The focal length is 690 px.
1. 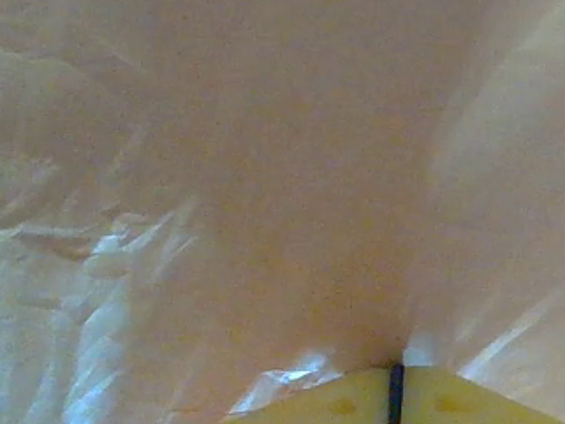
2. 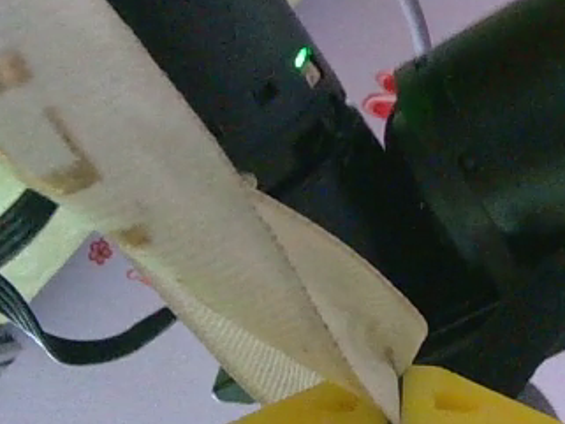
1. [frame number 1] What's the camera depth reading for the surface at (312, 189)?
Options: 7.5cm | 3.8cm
7.5cm
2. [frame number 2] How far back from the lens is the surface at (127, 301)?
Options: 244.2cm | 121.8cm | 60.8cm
60.8cm
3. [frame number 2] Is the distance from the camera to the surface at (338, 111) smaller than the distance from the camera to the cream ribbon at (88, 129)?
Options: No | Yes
No
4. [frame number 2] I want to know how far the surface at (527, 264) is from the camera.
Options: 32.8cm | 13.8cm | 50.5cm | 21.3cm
13.8cm
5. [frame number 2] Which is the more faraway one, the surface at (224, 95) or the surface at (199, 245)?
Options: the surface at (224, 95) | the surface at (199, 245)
the surface at (224, 95)
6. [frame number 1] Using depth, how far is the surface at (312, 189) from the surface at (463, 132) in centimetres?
1.8cm
